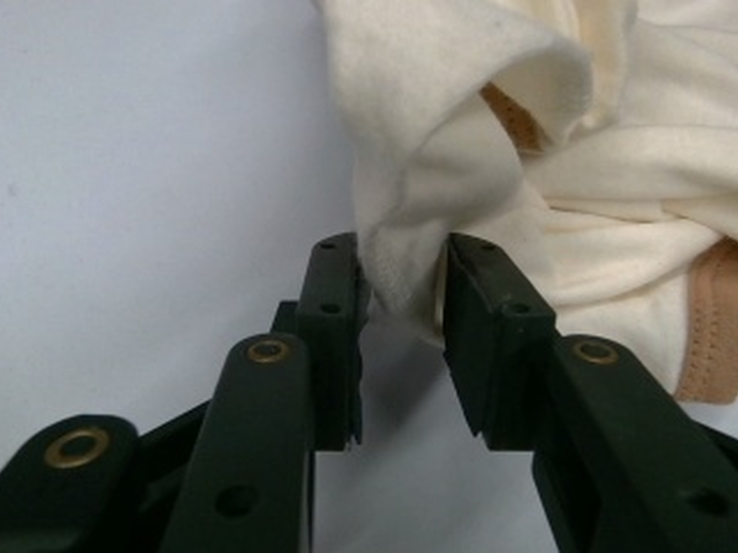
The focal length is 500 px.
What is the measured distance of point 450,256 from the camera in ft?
0.319

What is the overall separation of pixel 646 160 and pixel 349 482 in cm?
9.2

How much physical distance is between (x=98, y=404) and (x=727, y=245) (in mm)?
146

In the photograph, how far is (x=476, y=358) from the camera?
8.1 cm

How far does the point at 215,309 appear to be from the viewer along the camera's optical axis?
11.4 cm

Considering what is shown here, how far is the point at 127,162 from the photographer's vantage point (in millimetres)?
129

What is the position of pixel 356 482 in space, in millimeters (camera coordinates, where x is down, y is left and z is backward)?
(41, 3, -98)

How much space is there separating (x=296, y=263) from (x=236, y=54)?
0.230ft

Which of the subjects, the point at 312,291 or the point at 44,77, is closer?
the point at 312,291

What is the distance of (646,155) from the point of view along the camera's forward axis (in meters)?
0.108

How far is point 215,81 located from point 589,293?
11.2 cm

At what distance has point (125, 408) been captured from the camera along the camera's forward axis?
0.344 feet

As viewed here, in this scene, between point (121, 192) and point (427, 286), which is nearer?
point (427, 286)

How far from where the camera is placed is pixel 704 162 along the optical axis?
107 mm

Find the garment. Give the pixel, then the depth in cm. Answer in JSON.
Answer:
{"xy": [686, 173], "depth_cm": 10.7}

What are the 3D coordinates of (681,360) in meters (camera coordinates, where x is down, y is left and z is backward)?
(0.017, -0.064, -0.101)

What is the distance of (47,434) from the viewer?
61mm

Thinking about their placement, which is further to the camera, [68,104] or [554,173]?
[68,104]
